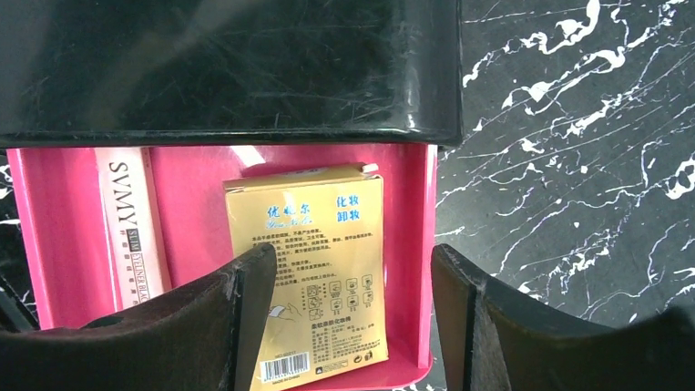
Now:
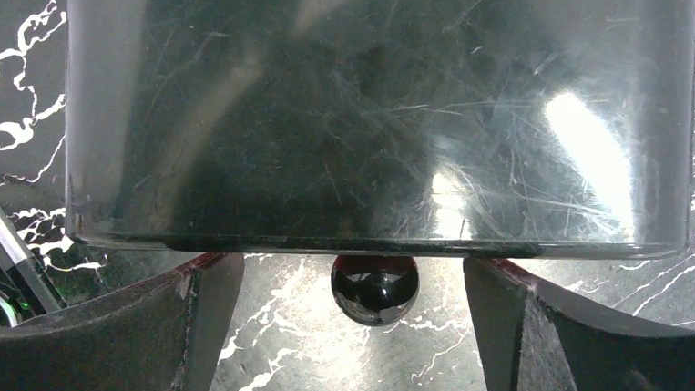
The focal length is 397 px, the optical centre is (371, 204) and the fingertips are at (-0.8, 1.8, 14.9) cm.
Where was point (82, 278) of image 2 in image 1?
[3, 234]
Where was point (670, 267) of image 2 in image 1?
[536, 213]
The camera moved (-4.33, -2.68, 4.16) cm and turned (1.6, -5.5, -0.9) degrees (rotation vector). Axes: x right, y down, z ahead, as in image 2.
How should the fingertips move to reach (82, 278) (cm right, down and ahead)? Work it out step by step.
Match in image 1: (3, 234)
Lens distortion: small
With the camera's turn undone = (3, 234) rotated by (-1.6, 5.5, 0.9) degrees = (67, 237)
Shift in y = 237 - 278 = -41 px
Pixels from centre = 237 - 204 = 33 px
Depth = (focal length * move down - pixels from centre * move ahead) / shift = (397 * (-2.68) - 33 * 4.16) / (-41) = (-1063.96 - 137.28) / (-41) = -1201.24 / (-41) = 29.3 cm
Right of the camera ~ -21.7 cm
Down from the camera ~ 5.5 cm
From the fingertips = (right, down, depth) - fingertips = (-21.7, 5.5, 29.3) - (-0.8, 1.8, 14.9) = (-20.9, 3.7, 14.4) cm
Is that point where the fingertips would close? no
